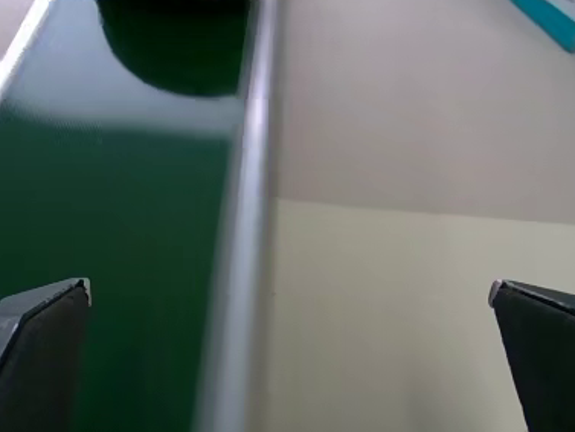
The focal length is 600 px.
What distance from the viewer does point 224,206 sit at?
164mm

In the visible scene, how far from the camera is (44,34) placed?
225 millimetres

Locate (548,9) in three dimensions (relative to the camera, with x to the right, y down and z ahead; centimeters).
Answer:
(14.5, -11.4, 35.7)

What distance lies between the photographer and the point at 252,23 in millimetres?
234

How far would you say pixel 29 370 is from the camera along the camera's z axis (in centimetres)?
7.2

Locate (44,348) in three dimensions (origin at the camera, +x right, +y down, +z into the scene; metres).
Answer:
(-0.033, 0.018, 0.078)

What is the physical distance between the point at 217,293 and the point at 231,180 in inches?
1.58

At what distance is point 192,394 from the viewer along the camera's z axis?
0.407 feet

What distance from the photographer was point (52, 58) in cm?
21.4

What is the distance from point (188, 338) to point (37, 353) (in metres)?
0.061

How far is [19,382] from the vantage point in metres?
0.068

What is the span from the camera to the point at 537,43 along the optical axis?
0.356 meters

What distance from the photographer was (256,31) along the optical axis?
0.756 feet

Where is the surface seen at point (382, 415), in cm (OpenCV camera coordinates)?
(2.9, 6.2, 18.3)
